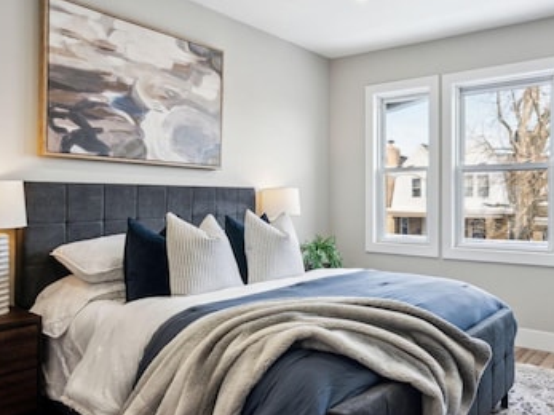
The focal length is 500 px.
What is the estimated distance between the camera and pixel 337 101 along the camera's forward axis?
5068mm

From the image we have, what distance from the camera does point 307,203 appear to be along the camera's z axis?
193 inches

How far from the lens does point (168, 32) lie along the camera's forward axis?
3.70 meters

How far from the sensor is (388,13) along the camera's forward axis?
381 cm

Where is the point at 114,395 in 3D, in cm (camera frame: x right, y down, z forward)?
(-67, 80, 232)

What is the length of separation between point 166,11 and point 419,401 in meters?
3.13

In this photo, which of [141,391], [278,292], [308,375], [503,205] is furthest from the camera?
[503,205]

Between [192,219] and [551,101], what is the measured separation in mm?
2930

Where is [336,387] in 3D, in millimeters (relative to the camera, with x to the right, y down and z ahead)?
(200, 589, 1633)

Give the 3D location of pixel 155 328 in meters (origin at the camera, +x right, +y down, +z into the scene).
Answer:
(-0.52, 0.54, 2.37)

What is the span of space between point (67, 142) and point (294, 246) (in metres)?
1.50

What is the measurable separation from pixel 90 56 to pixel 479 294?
8.98 ft

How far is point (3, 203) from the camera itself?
2677 millimetres

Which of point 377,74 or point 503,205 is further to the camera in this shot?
point 377,74

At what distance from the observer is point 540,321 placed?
367 centimetres

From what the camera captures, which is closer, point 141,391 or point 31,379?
point 141,391

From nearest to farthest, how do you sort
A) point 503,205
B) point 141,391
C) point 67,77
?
point 141,391
point 67,77
point 503,205

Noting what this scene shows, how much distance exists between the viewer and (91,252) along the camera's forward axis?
299cm

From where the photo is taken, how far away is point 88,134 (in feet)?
10.9

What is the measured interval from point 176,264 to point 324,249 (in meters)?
1.93

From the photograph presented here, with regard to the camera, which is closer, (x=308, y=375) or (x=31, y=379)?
(x=308, y=375)

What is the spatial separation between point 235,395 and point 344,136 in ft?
12.0

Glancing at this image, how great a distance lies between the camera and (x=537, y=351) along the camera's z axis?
143 inches
